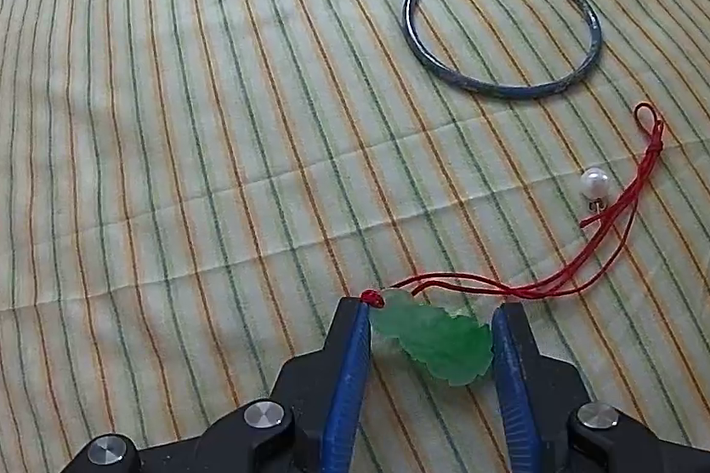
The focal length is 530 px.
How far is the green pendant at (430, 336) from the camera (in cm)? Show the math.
True span ≈ 1.4 cm
Opposite edges: (418, 363), (443, 311)
Apparent span = √((443 - 418)² + (363 - 311)²) = 58 px
Depth = focal length × true span / apparent span = 530 × 1.4 / 58 = 12.8 cm
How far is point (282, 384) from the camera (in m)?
0.088
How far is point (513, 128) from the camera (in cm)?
15.4
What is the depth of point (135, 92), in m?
0.157
